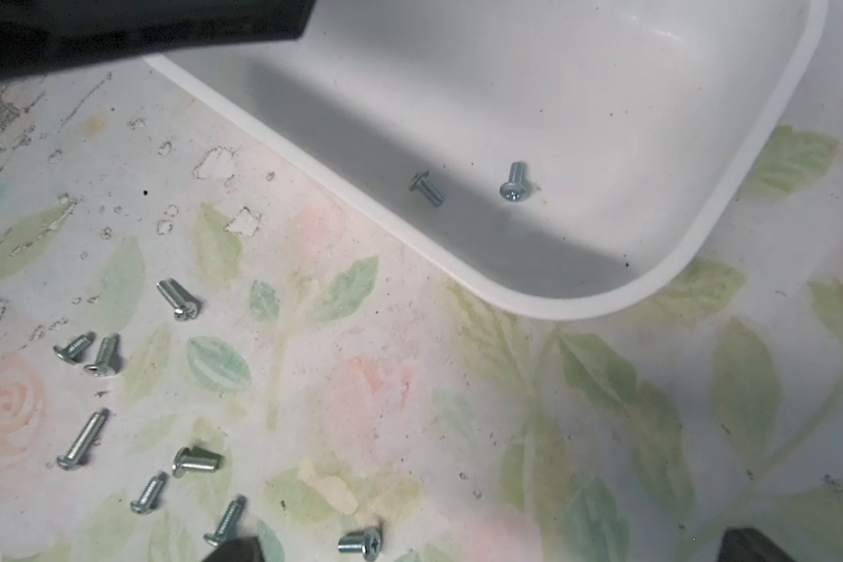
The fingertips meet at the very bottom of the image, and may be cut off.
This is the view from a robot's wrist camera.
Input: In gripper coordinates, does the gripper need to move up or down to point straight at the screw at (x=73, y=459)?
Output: It's down in the gripper's frame.
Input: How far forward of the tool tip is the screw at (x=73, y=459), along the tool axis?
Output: Still 9.5 centimeters.
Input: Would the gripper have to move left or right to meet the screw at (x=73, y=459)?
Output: Left.
